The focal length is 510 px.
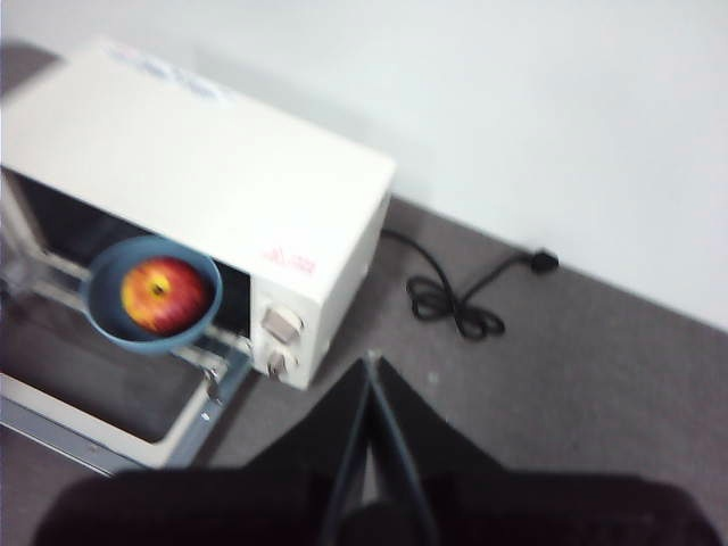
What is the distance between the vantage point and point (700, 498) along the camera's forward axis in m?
0.613

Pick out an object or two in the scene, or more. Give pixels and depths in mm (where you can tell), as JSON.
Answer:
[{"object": "cream oven", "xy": [217, 171], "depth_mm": 474}, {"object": "white wall", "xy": [512, 102], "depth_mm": 628}, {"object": "black cord", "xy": [461, 300]}, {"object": "apple", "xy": [160, 294], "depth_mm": 468}, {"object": "table", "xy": [592, 377], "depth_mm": 686}, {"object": "bowl", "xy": [108, 313], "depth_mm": 476}]

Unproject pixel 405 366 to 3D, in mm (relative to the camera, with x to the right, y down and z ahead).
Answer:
(40, 119, 637)

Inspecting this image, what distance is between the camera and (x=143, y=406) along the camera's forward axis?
0.546m

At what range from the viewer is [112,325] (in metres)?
0.469

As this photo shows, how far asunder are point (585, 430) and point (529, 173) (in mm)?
338

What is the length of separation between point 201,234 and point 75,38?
1.968 ft

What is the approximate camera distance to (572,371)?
2.245 feet

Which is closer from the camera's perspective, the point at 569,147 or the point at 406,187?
the point at 569,147

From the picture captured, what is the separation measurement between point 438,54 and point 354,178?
0.724 feet

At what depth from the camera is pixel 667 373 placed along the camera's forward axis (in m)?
0.715

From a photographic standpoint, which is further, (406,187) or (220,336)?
(406,187)

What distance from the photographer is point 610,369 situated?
2.294ft

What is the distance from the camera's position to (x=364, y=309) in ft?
2.212

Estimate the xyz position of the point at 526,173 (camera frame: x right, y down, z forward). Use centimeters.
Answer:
(20.8, -13.3, 69.7)

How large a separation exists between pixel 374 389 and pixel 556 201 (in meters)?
0.667

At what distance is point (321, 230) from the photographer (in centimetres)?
45.8

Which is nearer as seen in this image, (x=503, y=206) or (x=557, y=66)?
(x=557, y=66)
